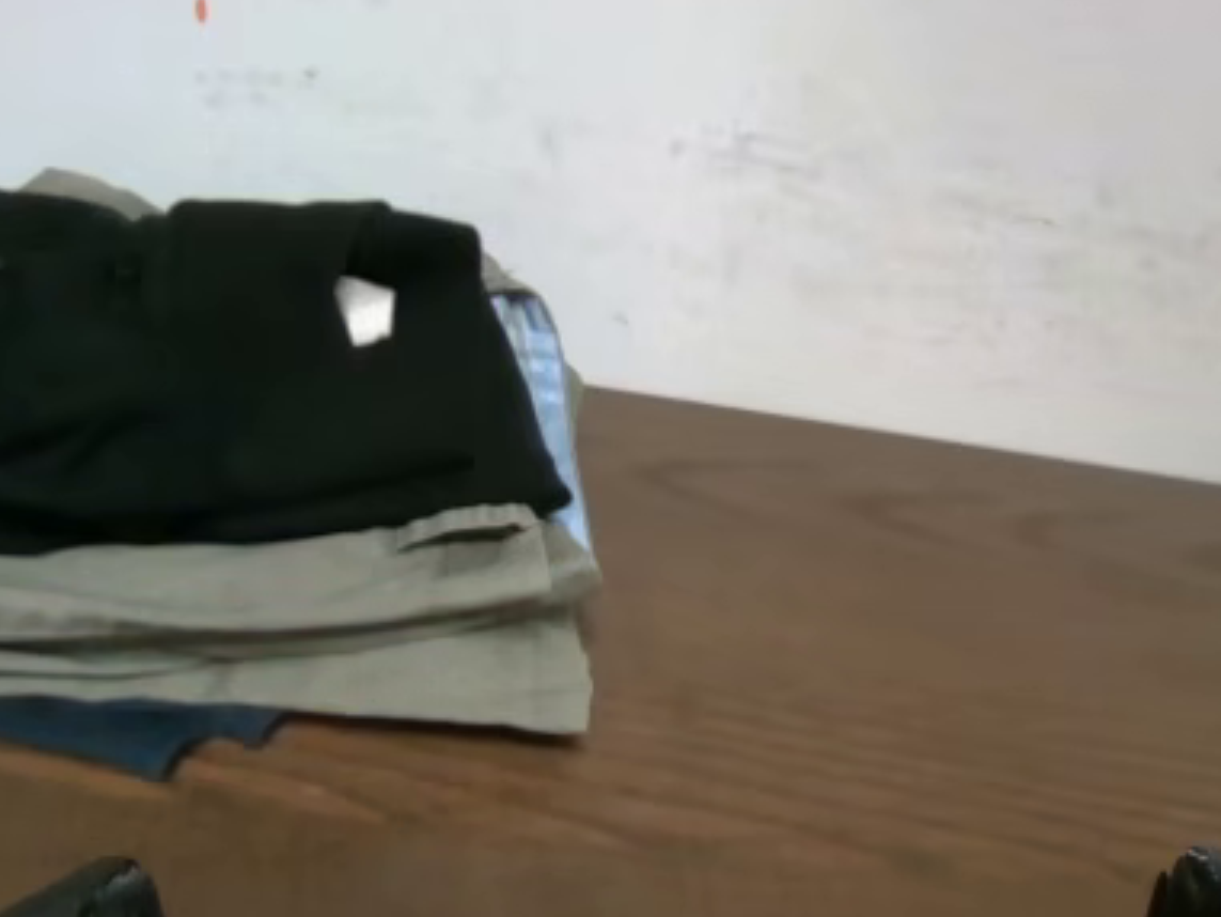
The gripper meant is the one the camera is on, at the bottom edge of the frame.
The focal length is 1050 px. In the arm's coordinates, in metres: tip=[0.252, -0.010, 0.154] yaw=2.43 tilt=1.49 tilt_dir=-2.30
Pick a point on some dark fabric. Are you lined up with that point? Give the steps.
Dark fabric: at (129, 735)
Where the gripper would land if lowered straight down: below the image
Gap right in the image ≈ -0.131 m
Gap up in the image ≈ 0.176 m
Image right, in the arm's axes = (cos(yaw), sin(yaw)) = (cos(2.43), sin(2.43)) = (-0.757, 0.653)
Image up, in the arm's axes = (-sin(yaw), cos(yaw)) = (-0.653, -0.757)
Move = gap right × image right + gap up × image up = -0.131 × (-0.757, 0.653) + 0.176 × (-0.653, -0.757) = (-0.016, -0.219) m
Goal = tip + move = (0.252, -0.010) + (-0.016, -0.219) = (0.236, -0.229) m
Distance to move = √((-0.016)² + (-0.219)²) = 0.220 m
Lined up (within 0.02 m)? 0.220 ≥ 0.02, so no
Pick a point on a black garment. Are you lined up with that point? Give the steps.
Black garment: at (65, 376)
Where the gripper would land if lowered straight down: below the image
Gap right in the image ≈ -0.171 m
Gap up in the image ≈ 0.235 m
Image right, in the arm's axes = (cos(yaw), sin(yaw)) = (cos(2.43), sin(2.43)) = (-0.757, 0.653)
Image up, in the arm's axes = (-sin(yaw), cos(yaw)) = (-0.653, -0.757)
Move = gap right × image right + gap up × image up = -0.171 × (-0.757, 0.653) + 0.235 × (-0.653, -0.757) = (-0.024, -0.290) m
Goal = tip + move = (0.252, -0.010) + (-0.024, -0.290) = (0.228, -0.300) m
Distance to move = √((-0.024)² + (-0.290)²) = 0.291 m
Lined up (within 0.02 m)? 0.291 ≥ 0.02, so no
